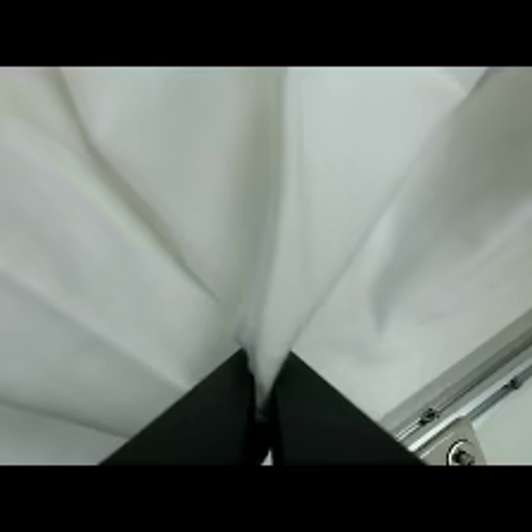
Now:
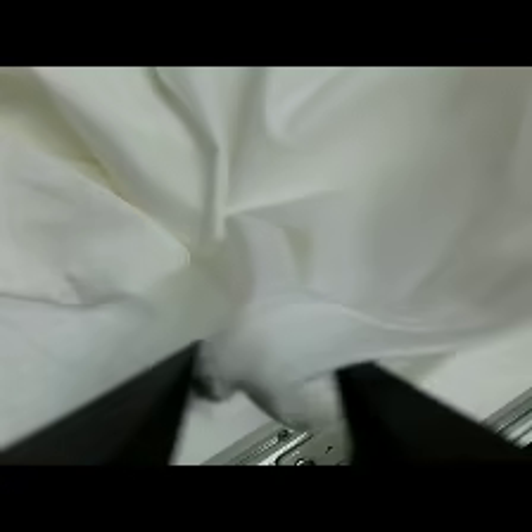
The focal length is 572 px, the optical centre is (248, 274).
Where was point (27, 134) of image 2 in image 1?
out of view
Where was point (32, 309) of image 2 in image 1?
out of view
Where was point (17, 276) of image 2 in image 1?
out of view
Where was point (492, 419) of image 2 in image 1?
out of view
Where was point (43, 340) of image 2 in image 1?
out of view
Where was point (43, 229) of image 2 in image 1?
out of view
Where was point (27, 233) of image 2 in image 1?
out of view
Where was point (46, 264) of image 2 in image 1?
out of view
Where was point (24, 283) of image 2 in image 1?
out of view
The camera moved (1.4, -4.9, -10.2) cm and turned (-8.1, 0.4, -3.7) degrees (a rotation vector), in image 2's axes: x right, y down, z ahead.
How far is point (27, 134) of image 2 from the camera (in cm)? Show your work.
In image 1: out of view, so can't triangulate
Depth by eye ≈ 29.2 cm
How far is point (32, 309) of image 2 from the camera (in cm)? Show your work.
In image 1: out of view, so can't triangulate
Depth by eye ≈ 32.6 cm
